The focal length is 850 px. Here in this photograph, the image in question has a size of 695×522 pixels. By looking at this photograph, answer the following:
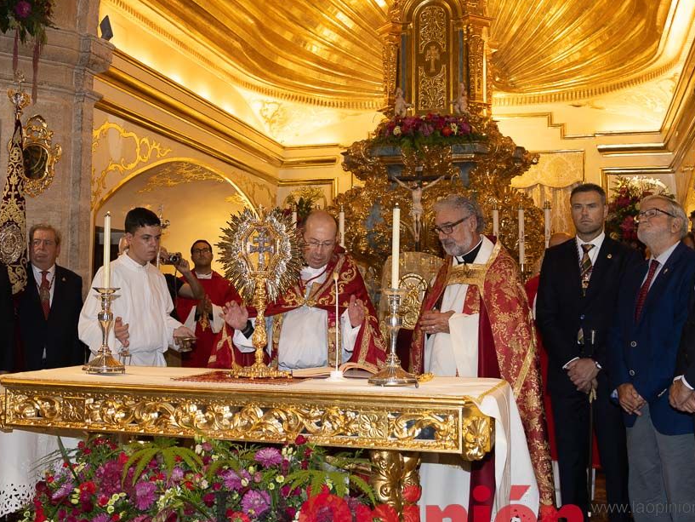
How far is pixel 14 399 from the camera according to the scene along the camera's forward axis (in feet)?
10.9

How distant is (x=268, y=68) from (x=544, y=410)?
9788 millimetres

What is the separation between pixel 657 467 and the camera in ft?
13.5

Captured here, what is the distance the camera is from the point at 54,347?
5.22 metres

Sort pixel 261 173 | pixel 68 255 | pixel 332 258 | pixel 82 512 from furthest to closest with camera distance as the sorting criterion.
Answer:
pixel 261 173 → pixel 68 255 → pixel 332 258 → pixel 82 512

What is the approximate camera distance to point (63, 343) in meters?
5.25

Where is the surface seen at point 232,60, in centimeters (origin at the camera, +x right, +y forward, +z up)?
(-167, 1212, 292)

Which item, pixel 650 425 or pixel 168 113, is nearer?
pixel 650 425

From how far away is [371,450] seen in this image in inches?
121

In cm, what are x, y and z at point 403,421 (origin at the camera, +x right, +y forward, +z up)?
(18, 285, -53)

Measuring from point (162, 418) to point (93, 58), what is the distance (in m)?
4.05

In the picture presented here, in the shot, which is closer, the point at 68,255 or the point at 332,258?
the point at 332,258

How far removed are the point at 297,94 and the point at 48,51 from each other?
7.49m

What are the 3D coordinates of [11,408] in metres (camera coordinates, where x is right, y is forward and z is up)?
(-1.34, 3.32, -0.59)

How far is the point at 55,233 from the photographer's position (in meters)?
5.37

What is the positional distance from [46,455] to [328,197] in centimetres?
952

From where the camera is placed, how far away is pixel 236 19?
450 inches

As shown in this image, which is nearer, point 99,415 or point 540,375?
point 99,415

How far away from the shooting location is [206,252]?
790 centimetres

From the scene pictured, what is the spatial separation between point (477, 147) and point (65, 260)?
470 centimetres

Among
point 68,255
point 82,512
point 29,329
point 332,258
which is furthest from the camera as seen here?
point 68,255

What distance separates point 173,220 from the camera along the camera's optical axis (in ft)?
39.8

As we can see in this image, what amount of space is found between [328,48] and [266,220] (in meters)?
10.0
